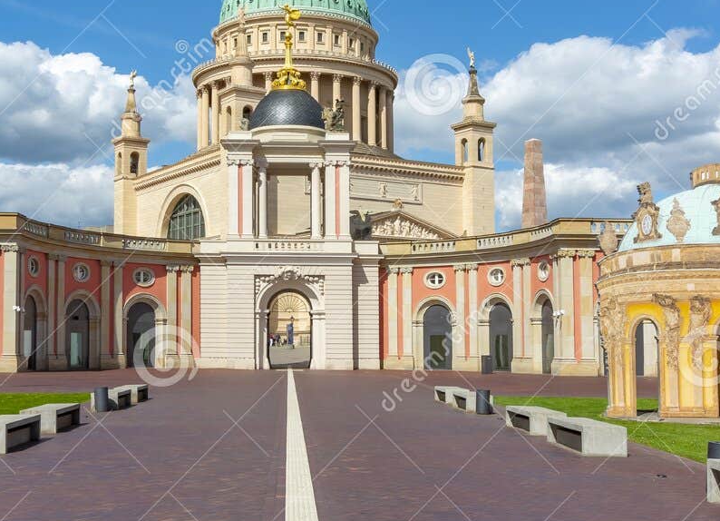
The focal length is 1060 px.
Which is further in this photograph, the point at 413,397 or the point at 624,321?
the point at 413,397

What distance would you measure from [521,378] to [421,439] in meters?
30.8

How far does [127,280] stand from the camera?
61882 mm

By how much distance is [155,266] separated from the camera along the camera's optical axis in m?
62.8

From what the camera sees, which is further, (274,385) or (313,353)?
(313,353)

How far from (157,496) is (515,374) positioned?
4528cm

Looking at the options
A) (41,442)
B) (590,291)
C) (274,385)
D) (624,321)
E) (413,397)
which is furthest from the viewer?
(590,291)

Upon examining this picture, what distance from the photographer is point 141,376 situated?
51821 mm

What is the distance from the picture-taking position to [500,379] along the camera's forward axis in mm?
50533

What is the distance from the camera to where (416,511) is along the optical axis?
1296 centimetres

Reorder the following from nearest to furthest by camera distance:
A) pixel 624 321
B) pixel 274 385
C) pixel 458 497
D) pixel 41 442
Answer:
pixel 458 497
pixel 41 442
pixel 624 321
pixel 274 385

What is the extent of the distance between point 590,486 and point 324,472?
4037mm

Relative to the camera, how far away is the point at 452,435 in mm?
22659

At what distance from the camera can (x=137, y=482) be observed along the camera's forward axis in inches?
596

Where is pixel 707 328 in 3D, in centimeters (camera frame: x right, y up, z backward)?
(781, -152, -2444)

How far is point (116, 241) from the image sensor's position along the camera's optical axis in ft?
202

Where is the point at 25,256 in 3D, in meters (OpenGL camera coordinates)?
(-17.03, 0.20, -53.38)

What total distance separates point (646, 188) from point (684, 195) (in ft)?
3.02

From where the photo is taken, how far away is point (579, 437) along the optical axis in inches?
765

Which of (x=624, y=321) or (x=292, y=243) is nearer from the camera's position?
(x=624, y=321)

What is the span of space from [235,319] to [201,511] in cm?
4947

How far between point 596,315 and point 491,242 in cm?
957

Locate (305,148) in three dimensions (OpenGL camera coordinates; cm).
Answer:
(-339, 689, -6524)
